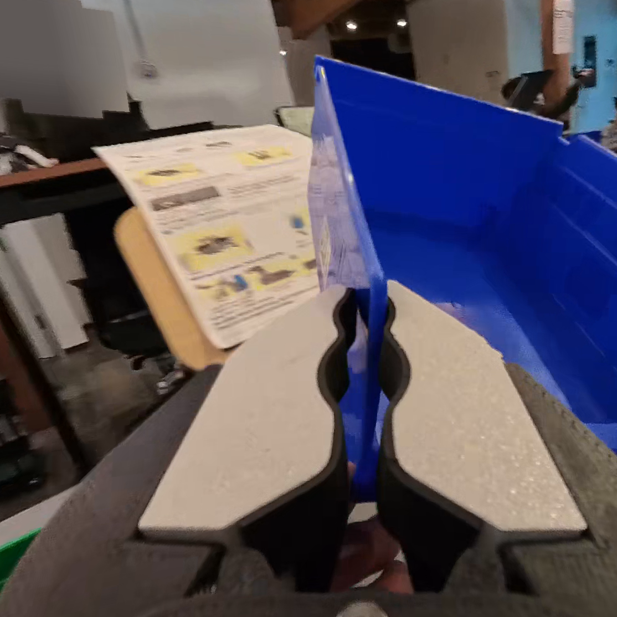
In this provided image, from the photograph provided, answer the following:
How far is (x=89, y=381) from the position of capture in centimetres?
313.3

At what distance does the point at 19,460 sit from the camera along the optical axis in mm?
2103

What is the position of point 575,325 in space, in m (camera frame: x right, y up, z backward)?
(0.179, -0.011, -0.278)

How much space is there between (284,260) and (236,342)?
4.86 inches

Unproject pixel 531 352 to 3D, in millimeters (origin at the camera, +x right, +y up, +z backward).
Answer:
(133, -26, -249)

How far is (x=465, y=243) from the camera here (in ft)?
1.139

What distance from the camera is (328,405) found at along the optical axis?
0.083 metres

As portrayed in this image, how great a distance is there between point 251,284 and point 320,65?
0.256 m

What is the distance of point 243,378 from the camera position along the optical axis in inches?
3.60

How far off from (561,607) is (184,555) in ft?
0.160

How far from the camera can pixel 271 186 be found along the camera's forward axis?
597 millimetres

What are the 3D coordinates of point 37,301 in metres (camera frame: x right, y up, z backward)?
(-2.046, 0.050, -3.747)

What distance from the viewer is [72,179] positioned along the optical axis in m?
1.585

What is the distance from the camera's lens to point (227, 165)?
0.617 metres

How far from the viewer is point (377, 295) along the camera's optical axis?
0.115 metres
